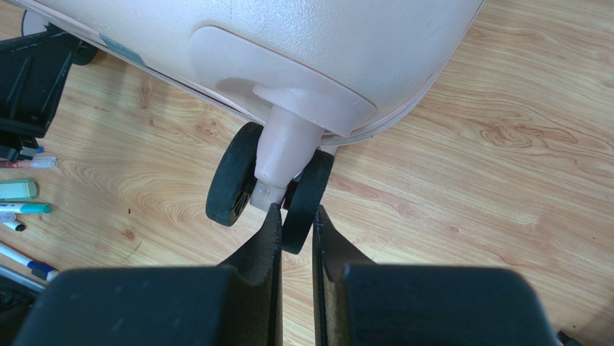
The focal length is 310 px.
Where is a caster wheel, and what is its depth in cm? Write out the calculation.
Pixel: (233, 183)
Opposite edges: (217, 222), (258, 124)
Apparent size = √((258 - 217)² + (222 - 124)²) = 106 px
Actual size ≈ 4.9 cm
Distance from the camera = focal length × actual size / apparent size = 310 × 4.9 / 106 = 14.3 cm
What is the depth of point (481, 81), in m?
0.290
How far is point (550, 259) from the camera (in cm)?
29.6
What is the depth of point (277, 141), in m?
0.122
